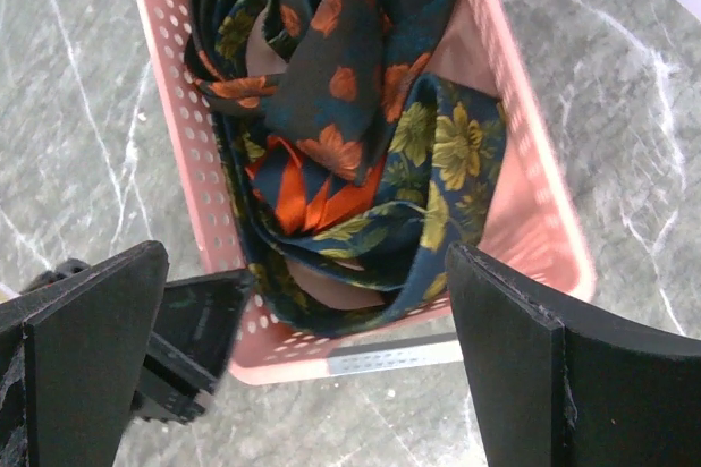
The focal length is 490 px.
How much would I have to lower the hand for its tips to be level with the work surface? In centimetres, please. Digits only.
20.6
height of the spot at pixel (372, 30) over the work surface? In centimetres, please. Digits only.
4.7
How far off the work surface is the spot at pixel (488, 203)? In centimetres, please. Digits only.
2.5
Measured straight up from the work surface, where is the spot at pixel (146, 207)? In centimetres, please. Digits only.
0.0
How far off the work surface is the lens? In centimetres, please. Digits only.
34.5
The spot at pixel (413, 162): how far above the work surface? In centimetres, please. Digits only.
3.0
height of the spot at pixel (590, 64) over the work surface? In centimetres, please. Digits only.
0.0
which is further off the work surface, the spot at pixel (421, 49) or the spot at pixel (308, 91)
spot at pixel (308, 91)
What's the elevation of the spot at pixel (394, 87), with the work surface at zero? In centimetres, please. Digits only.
2.6
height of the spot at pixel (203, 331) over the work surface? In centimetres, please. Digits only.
11.1
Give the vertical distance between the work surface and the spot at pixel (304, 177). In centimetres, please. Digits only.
3.0
